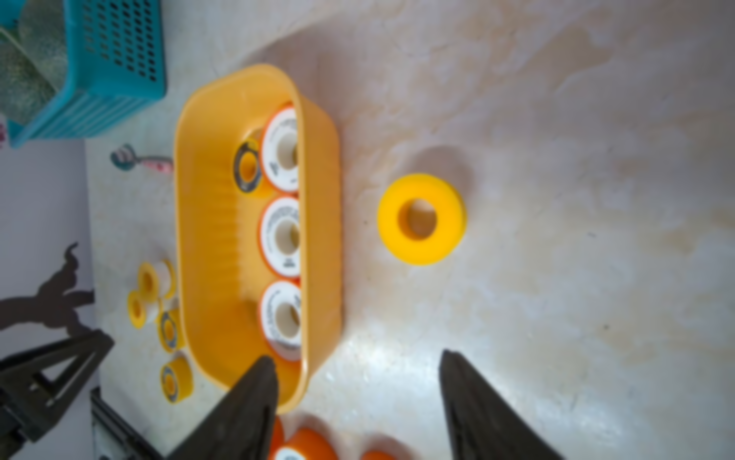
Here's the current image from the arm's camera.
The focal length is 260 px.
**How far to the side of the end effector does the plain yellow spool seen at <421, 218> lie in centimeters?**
4.6 cm to the right

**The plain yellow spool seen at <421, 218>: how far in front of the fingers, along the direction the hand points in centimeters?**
11.7 cm

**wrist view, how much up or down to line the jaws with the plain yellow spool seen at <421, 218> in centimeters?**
0.2 cm up

